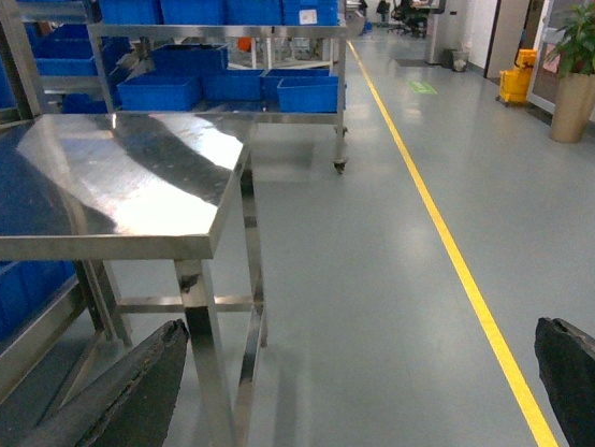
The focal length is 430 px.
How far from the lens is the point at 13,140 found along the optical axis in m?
0.965

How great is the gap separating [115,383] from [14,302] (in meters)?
1.338

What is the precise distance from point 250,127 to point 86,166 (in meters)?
0.364

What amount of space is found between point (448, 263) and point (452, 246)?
0.549 feet

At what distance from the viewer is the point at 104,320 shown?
4.711 ft

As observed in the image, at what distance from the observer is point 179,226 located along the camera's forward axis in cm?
59.4

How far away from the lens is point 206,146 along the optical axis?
35.90 inches

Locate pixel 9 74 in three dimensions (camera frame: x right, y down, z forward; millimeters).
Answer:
(-677, -350, 1065)

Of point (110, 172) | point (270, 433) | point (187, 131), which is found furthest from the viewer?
point (270, 433)

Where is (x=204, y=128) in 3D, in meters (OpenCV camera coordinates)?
(-0.216, -0.222, 1.032)

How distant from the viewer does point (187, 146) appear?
35.98 inches

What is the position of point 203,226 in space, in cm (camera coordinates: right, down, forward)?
(-12.6, 0.4, 59.1)

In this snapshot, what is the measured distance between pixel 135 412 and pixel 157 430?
12 mm

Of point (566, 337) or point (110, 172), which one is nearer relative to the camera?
point (566, 337)

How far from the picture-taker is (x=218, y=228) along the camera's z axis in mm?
621

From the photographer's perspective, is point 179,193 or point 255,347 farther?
point 255,347

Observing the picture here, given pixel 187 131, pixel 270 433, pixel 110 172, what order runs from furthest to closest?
pixel 270 433, pixel 187 131, pixel 110 172

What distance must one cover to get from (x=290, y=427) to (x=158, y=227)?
841mm

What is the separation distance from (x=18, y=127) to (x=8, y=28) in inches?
8.59

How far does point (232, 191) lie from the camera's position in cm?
73.1

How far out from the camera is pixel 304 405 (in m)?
1.255

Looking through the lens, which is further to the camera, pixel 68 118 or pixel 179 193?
pixel 68 118

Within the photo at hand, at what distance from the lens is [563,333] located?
90 mm
